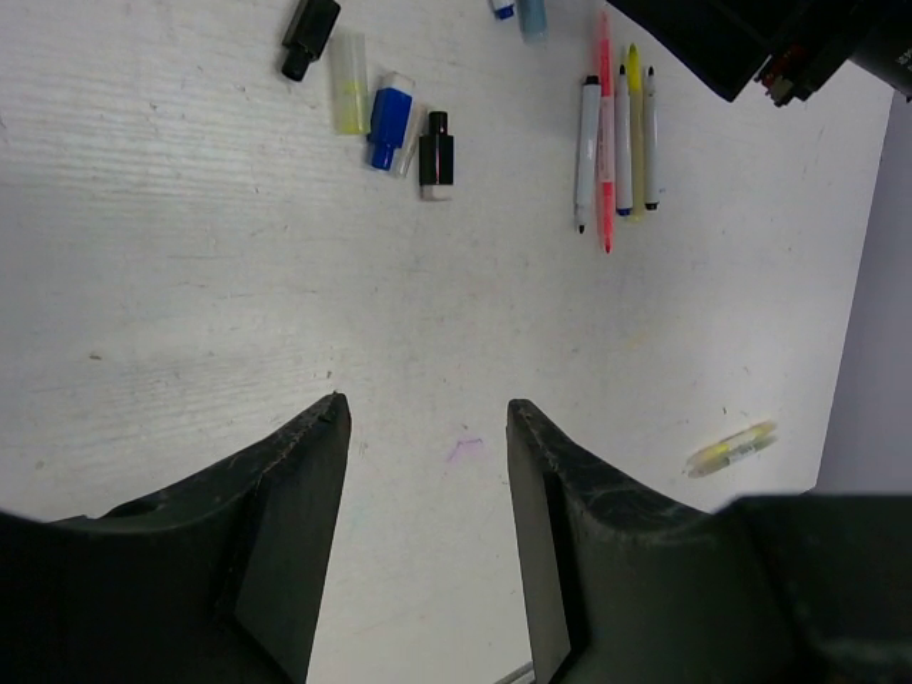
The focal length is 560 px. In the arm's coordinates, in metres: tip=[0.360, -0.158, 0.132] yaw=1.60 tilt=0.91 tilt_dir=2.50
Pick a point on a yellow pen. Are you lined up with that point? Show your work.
Yellow pen: pixel (634, 74)
Going straight down, the gripper lands at: (263, 339)
Gap right in the picture ≈ 0.231 m
Gap up in the picture ≈ 0.136 m
Picture right, in the arm's axes = (cos(yaw), sin(yaw)) = (cos(1.60), sin(1.60)) = (-0.029, 1.000)
Picture up, in the arm's axes = (-sin(yaw), cos(yaw)) = (-1.000, -0.029)
Move = gap right × picture right + gap up × picture up = 0.231 × (-0.029, 1.000) + 0.136 × (-1.000, -0.029) = (-0.143, 0.227) m
Target = tip + move = (0.360, -0.158) + (-0.143, 0.227) = (0.217, 0.069) m
Length of the move = √((-0.143)² + 0.227²) = 0.268 m
Lined up (within 0.02 m)? 0.268 ≥ 0.02, so no
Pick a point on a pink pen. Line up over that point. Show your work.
Pink pen: pixel (606, 127)
Going straight down, the gripper lands at: (263, 339)
Gap right in the picture ≈ 0.208 m
Gap up in the picture ≈ 0.104 m
Picture right, in the arm's axes = (cos(yaw), sin(yaw)) = (cos(1.60), sin(1.60)) = (-0.029, 1.000)
Picture up, in the arm's axes = (-sin(yaw), cos(yaw)) = (-1.000, -0.029)
Move = gap right × picture right + gap up × picture up = 0.208 × (-0.029, 1.000) + 0.104 × (-1.000, -0.029) = (-0.110, 0.205) m
Target = tip + move = (0.360, -0.158) + (-0.110, 0.205) = (0.250, 0.047) m
Length of the move = √((-0.110)² + 0.205²) = 0.233 m
Lined up already (within 0.02 m)? 0.233 ≥ 0.02, so no
